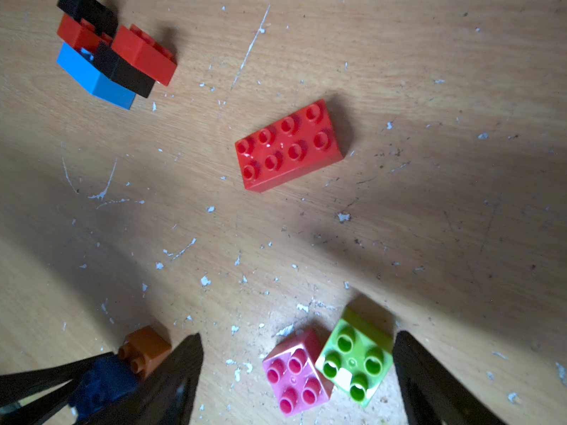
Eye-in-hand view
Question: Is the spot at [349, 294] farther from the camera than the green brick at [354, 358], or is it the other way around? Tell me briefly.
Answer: The spot at [349, 294] is farther.

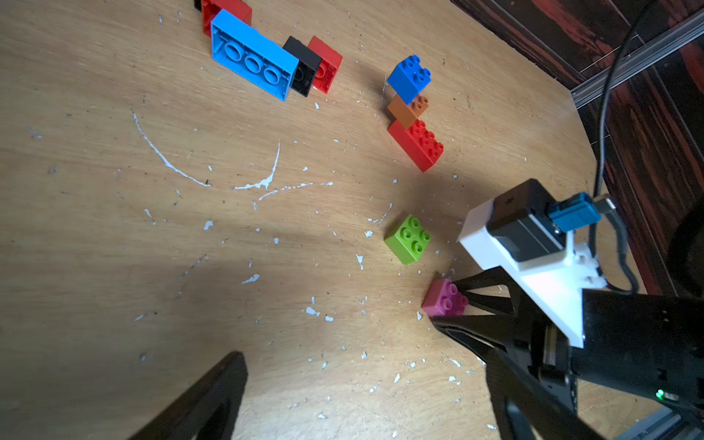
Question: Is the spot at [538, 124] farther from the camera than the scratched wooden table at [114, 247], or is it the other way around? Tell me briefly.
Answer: The spot at [538, 124] is farther.

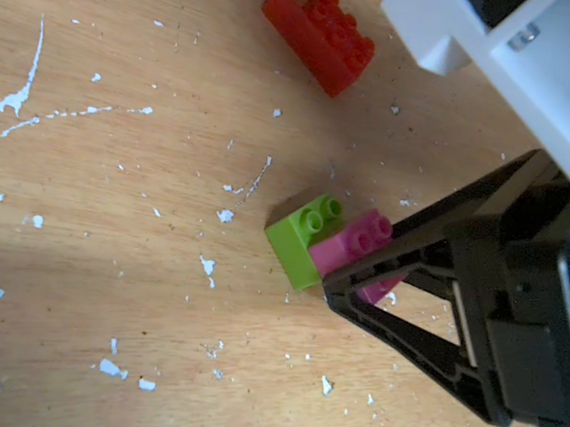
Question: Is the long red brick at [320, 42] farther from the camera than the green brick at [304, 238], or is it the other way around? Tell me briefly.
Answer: The long red brick is farther.

